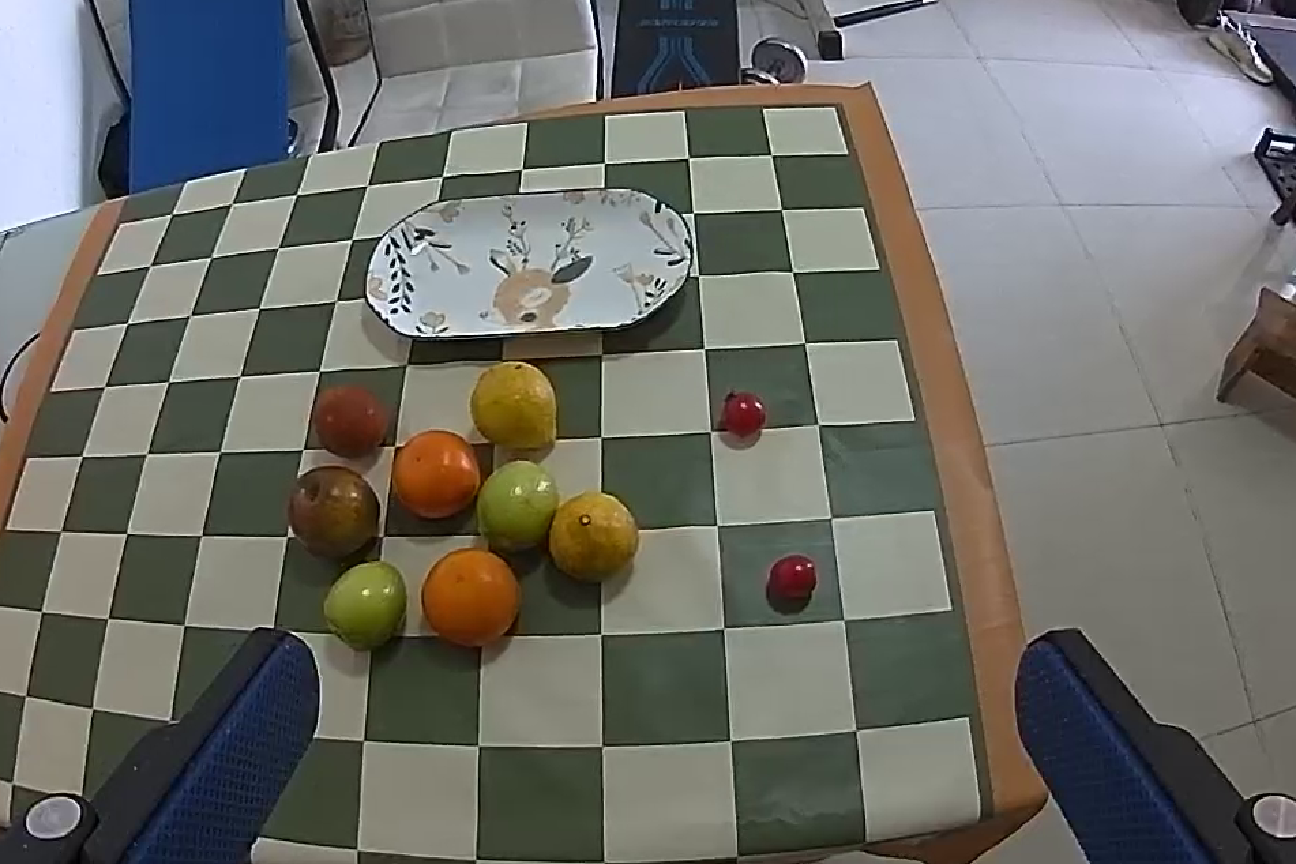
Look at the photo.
From the camera's view, relative to the oval floral ceramic plate seen at [577, 259], the green apple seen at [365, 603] is on the left.
Toward the green apple, the oval floral ceramic plate seen at [577, 259] must move in the image in this vertical direction: down.
